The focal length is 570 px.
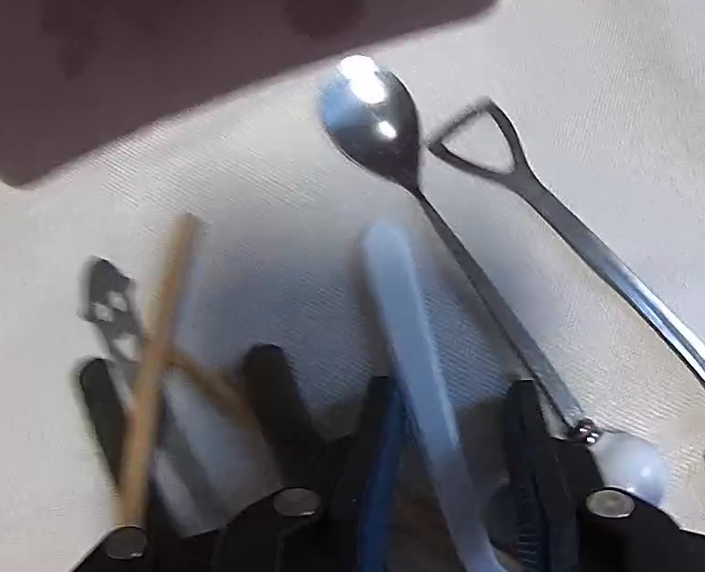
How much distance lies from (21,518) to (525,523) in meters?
0.137

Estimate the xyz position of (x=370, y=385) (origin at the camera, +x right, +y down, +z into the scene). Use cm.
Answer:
(0.4, 2.1, 11.9)

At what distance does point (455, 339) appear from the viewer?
0.434 feet

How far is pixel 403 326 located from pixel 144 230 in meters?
0.077

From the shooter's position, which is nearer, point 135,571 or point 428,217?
point 135,571

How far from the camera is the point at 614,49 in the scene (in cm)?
14.6

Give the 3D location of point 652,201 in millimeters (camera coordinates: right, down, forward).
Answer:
(79, -22, 134)

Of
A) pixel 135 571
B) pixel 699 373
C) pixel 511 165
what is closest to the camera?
pixel 135 571

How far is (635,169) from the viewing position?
137 millimetres

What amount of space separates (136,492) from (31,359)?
52mm

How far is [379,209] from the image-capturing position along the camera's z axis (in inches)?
5.65

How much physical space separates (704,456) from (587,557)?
0.069 meters

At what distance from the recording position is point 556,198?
138 mm

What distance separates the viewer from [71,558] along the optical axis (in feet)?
0.425

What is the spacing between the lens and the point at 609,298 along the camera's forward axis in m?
0.130

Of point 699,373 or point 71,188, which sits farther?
point 71,188

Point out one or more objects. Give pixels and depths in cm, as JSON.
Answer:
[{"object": "white plastic spoon", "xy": [448, 451], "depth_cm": 12.0}]

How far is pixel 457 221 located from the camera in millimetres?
140
